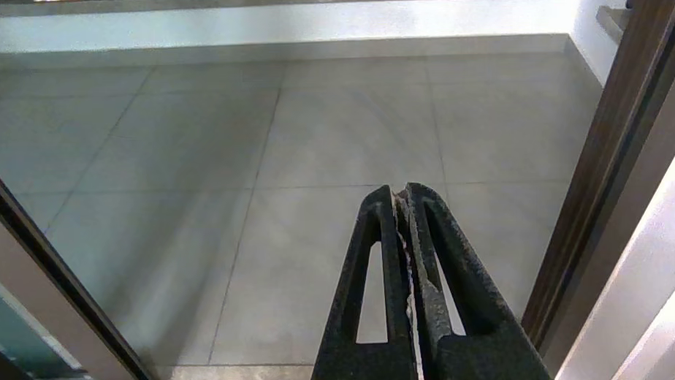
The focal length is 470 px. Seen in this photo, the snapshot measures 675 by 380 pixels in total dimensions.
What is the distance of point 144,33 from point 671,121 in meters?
2.190

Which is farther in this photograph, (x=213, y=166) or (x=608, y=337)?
(x=213, y=166)

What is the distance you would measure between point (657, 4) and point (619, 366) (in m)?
0.401

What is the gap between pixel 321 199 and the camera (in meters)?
1.464

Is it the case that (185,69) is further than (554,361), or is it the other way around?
(185,69)

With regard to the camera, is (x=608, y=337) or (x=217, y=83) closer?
(x=608, y=337)

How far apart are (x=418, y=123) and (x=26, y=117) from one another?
5.056ft

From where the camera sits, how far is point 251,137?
170.5 centimetres

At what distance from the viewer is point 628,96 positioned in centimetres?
44.9

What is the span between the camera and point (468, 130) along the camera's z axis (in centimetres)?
164.2

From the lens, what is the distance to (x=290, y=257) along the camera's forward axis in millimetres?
1313

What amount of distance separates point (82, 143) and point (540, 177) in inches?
63.48

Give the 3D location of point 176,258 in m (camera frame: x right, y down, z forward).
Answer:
(-0.455, 0.195, 1.344)

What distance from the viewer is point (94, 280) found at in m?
1.307

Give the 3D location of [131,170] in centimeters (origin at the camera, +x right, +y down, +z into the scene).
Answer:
(-69.9, -6.4, 163.6)

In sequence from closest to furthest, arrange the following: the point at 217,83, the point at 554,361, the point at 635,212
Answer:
the point at 635,212 < the point at 554,361 < the point at 217,83

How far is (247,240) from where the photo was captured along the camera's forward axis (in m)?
1.372

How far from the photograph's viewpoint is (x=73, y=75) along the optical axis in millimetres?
2123

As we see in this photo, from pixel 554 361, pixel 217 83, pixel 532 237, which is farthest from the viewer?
pixel 217 83

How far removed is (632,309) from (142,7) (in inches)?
83.73

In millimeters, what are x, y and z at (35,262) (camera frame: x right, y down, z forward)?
(-460, 112, 730)

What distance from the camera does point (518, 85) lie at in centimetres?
179.7

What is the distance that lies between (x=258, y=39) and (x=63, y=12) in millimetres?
827
